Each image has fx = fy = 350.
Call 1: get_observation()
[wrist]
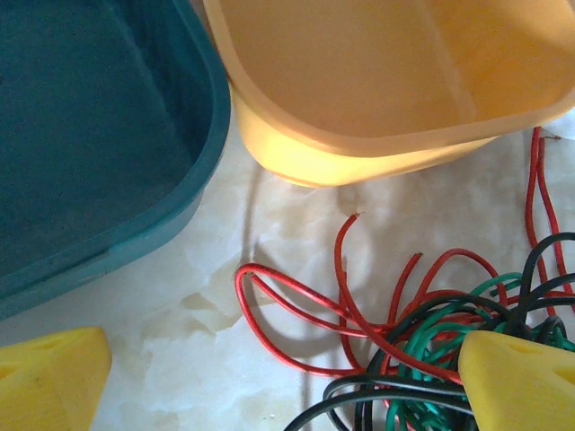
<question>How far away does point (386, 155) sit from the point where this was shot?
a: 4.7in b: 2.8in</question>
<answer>a</answer>
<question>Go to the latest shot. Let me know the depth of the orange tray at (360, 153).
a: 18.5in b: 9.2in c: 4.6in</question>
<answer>c</answer>
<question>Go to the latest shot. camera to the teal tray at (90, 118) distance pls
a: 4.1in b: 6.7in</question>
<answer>b</answer>
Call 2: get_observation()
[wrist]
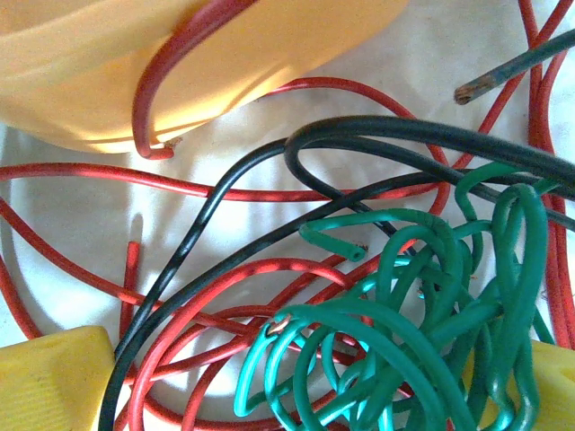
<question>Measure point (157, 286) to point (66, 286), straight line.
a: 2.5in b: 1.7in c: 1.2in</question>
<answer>c</answer>
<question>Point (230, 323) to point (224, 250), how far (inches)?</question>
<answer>0.9in.</answer>
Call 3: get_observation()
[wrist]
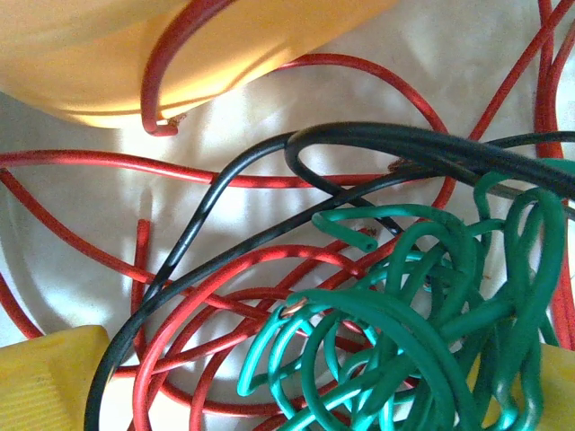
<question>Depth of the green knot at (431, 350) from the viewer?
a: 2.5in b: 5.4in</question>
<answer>a</answer>
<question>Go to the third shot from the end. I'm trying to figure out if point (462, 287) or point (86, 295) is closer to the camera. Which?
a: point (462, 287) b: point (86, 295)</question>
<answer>b</answer>
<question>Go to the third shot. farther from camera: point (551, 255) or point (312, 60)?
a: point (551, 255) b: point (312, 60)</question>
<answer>b</answer>
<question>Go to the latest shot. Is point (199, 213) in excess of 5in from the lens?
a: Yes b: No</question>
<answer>b</answer>
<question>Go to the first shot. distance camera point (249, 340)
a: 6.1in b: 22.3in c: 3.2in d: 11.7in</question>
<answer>a</answer>
